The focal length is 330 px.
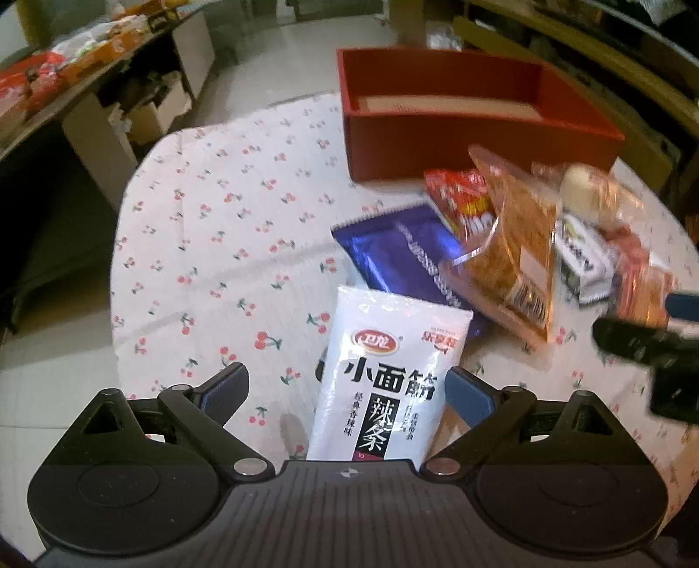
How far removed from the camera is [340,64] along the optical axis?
278 millimetres

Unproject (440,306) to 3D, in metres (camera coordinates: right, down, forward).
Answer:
(0.048, 0.006, 0.167)

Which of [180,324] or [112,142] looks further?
[112,142]

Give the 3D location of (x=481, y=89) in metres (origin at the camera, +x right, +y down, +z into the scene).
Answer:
(0.178, -0.275, 0.348)

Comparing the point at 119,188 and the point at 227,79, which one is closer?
the point at 119,188

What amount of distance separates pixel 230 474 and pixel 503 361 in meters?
0.18

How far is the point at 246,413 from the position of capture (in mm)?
179

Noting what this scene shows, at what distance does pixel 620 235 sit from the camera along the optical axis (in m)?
0.21

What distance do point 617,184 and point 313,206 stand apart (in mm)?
266

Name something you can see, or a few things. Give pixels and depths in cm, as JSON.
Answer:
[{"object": "white spicy-strip pouch", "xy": [389, 376], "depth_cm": 15.2}, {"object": "blue biscuit pouch", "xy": [406, 258], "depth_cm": 19.6}]

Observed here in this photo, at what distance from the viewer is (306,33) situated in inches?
62.47

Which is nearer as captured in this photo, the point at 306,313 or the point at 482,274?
the point at 482,274

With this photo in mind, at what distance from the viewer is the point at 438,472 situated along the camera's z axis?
0.06 m

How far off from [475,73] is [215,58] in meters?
1.55

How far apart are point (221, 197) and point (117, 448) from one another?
26.7cm

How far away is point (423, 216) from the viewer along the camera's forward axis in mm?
219

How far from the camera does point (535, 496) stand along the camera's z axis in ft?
0.15

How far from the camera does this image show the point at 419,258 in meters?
0.20
